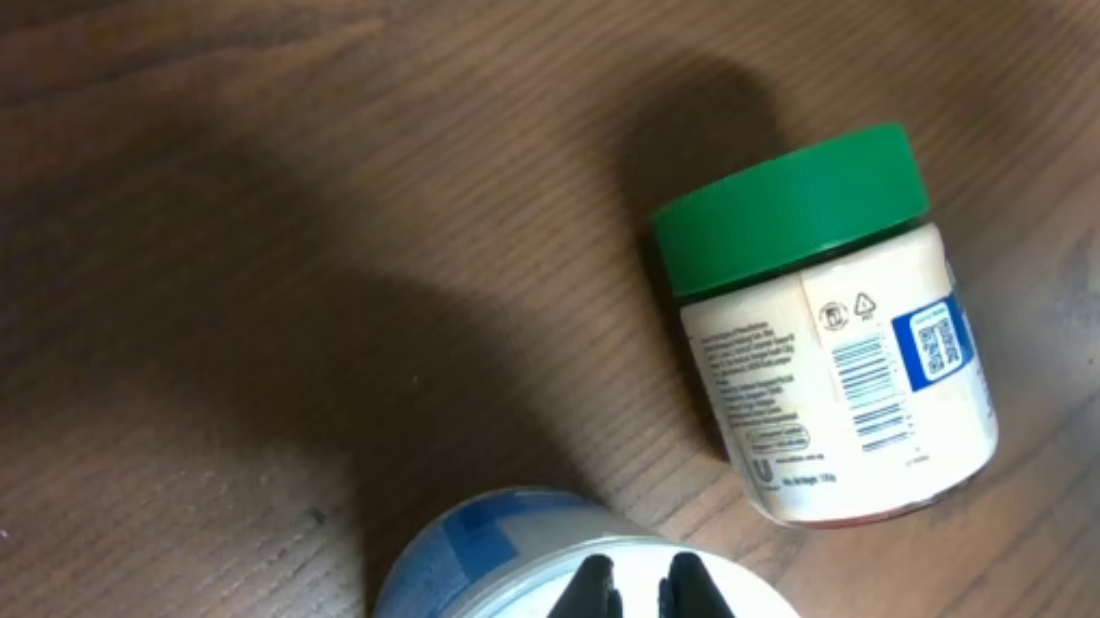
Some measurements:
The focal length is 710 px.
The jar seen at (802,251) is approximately 0.061 m in width.
